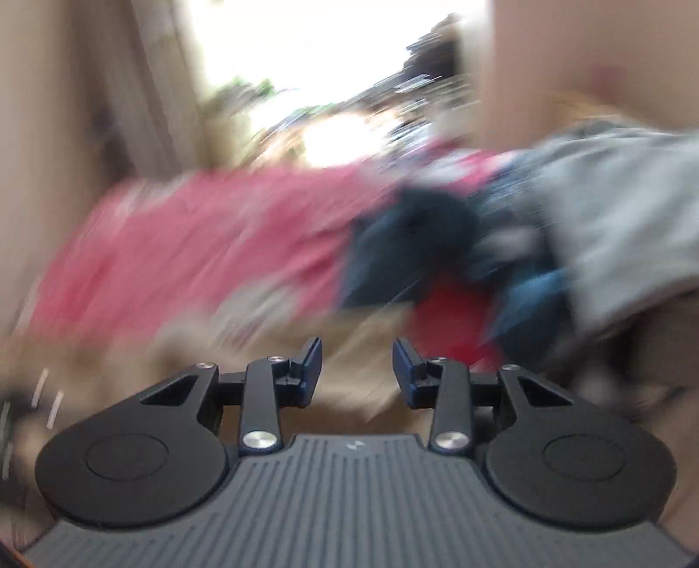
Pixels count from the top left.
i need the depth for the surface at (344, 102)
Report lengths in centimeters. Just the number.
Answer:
267.4
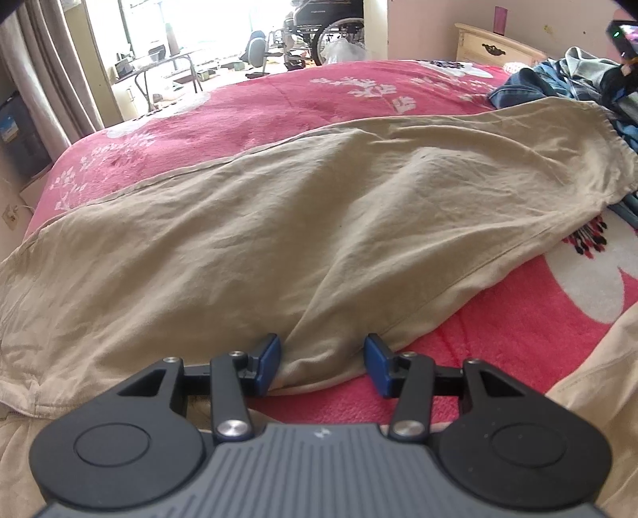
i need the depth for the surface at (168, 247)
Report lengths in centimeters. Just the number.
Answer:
17.4
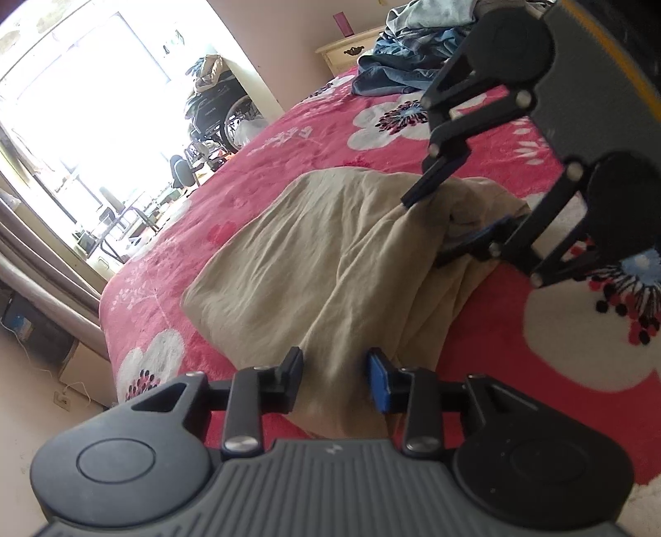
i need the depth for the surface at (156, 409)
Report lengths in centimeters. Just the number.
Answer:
7.3
